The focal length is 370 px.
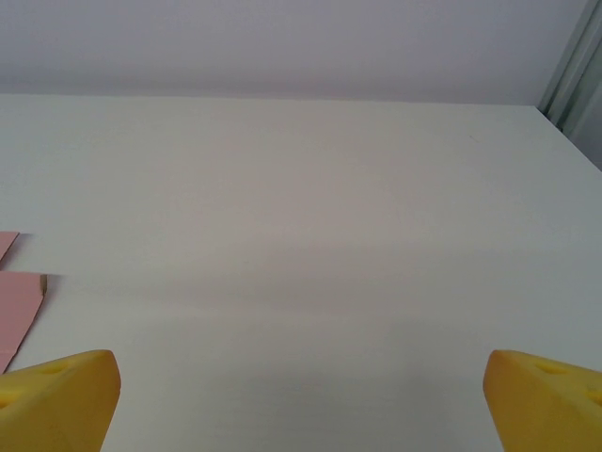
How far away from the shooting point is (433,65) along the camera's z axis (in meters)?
0.442

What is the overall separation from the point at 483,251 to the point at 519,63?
12.68 inches

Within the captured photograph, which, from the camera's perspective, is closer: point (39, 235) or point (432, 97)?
point (39, 235)

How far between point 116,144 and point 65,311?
0.187 meters

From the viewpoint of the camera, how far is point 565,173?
309mm

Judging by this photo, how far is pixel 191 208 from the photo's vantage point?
0.274 metres

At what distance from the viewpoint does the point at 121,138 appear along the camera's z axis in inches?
13.75

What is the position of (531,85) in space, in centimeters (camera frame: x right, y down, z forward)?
(28.7, -17.6, 45.5)

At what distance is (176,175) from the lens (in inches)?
12.00

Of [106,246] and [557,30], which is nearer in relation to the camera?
[106,246]

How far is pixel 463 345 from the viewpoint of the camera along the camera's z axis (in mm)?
193

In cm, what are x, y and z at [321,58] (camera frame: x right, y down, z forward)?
(2.2, -20.0, 43.9)

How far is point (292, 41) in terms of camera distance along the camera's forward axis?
42.7cm

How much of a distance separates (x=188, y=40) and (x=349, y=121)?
218 mm

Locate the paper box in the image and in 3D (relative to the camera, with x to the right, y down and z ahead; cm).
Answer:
(15, 311), at (-16.4, 4.9, 20.7)

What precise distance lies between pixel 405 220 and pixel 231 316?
13.9cm

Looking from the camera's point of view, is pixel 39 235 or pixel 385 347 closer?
pixel 385 347

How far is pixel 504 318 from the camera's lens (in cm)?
20.5
